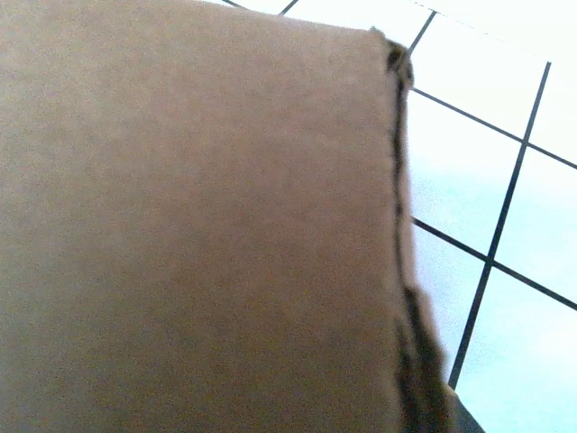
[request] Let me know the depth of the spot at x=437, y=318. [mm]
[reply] around 178 millimetres
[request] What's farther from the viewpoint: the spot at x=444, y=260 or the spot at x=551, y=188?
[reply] the spot at x=551, y=188
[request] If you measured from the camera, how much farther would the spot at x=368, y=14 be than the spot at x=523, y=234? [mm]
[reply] around 77 millimetres
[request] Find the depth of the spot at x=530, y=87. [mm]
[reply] around 266 millimetres
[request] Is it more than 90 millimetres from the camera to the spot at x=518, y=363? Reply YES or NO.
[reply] YES
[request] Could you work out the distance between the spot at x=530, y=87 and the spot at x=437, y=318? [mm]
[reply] around 205 millimetres
